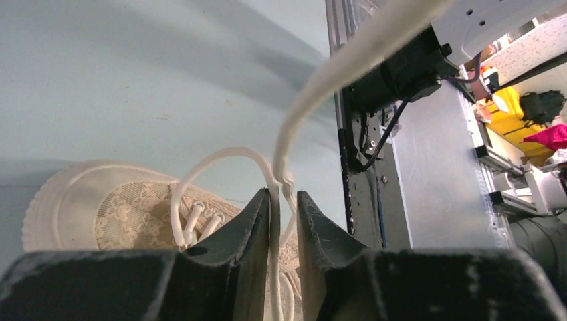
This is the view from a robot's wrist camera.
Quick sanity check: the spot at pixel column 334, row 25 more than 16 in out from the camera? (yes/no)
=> Yes
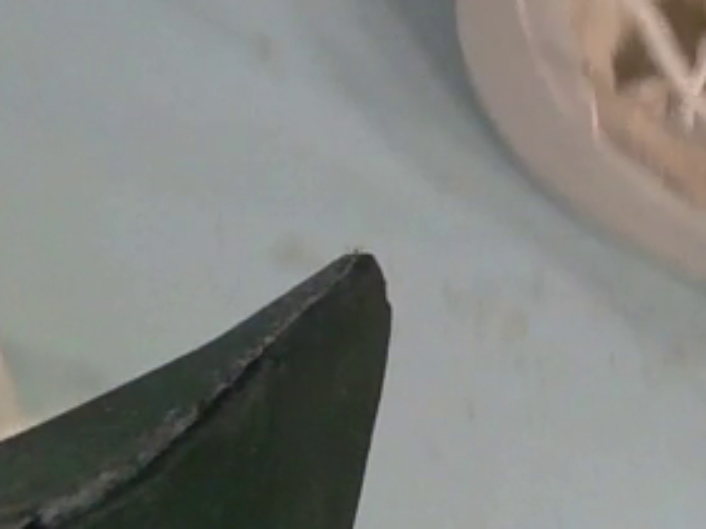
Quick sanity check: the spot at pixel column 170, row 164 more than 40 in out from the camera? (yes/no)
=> No
